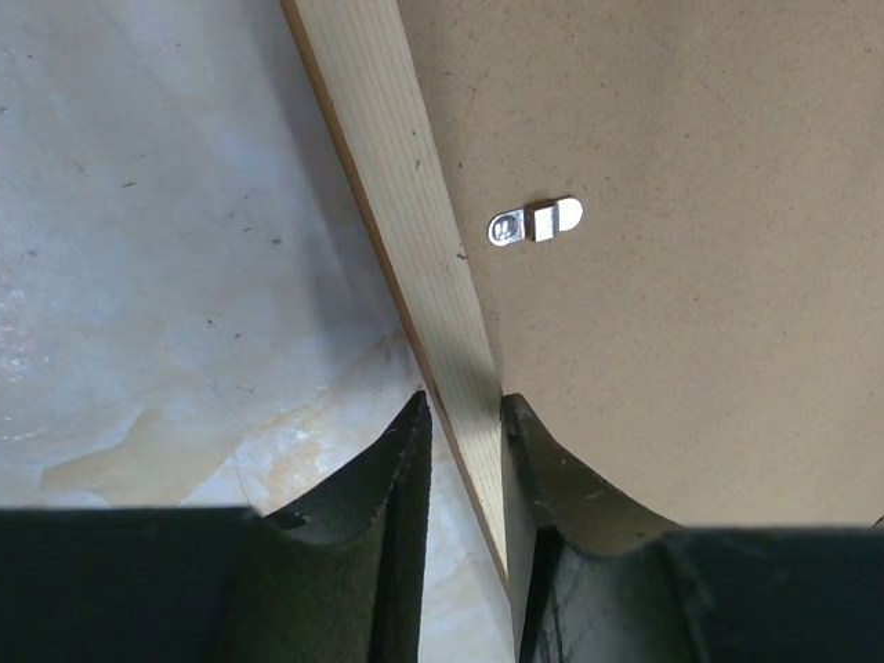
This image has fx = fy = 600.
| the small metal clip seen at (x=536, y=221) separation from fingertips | 5 cm. |
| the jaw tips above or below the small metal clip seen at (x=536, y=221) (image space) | Below. |
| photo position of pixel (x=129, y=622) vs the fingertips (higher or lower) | Lower. |
